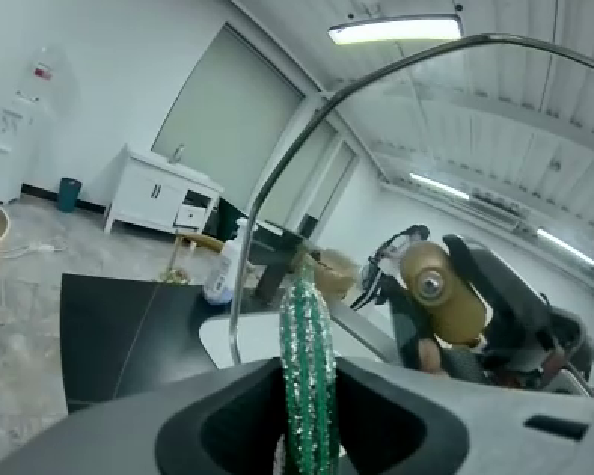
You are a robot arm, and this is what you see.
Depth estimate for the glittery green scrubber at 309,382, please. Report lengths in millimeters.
About 76 mm.
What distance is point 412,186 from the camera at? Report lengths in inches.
About 176.2 in.
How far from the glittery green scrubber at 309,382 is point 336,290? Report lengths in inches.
About 123.9 in.
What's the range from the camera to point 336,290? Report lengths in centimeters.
About 309.8 cm.
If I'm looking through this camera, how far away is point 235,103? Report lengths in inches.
About 102.4 in.
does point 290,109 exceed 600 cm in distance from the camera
No.
